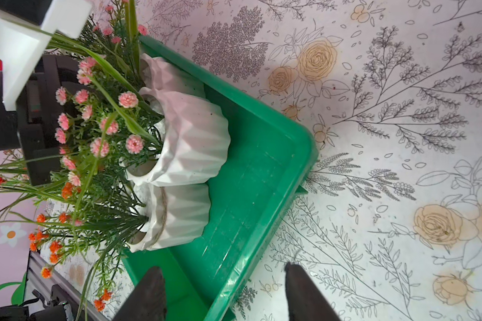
Along the approach axis only, how far from the fingertips to the pink-flowered pot at (189, 141) in centimetres? A rough figure will do. Answer: 14
Is it a move to the right to line the TCP up with the pink-flowered pot at (189, 141)? Answer: nope
